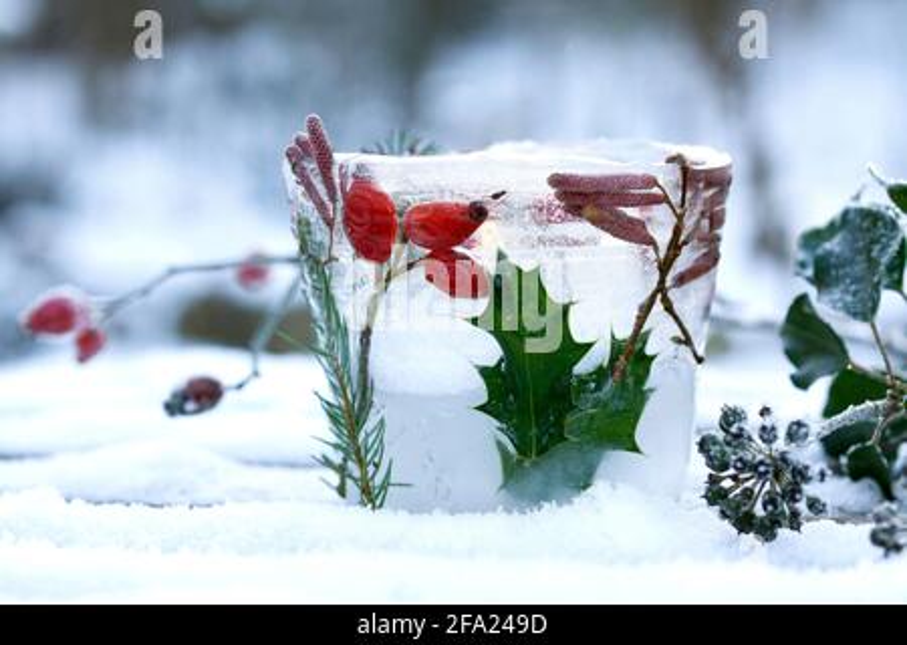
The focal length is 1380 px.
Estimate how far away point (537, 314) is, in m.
0.50
